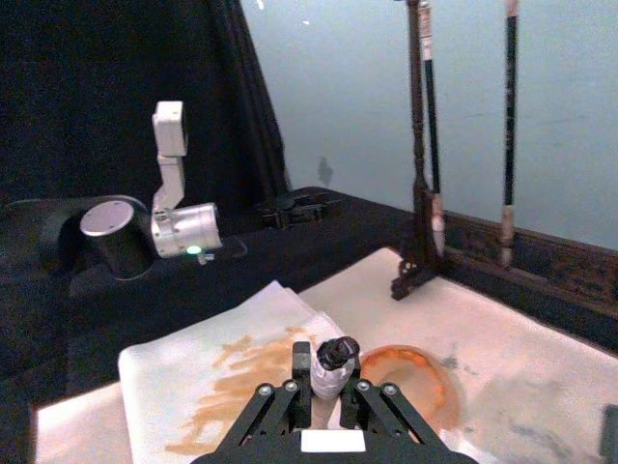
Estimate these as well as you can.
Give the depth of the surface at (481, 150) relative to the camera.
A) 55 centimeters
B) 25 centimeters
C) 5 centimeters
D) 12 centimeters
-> A
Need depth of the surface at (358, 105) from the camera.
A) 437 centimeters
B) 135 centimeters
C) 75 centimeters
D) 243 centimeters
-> C
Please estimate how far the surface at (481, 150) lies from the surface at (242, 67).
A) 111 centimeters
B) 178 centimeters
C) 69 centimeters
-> C
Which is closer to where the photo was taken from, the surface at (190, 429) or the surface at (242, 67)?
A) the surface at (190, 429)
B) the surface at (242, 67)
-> A
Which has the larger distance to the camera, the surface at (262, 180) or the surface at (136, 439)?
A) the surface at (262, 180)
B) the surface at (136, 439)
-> A
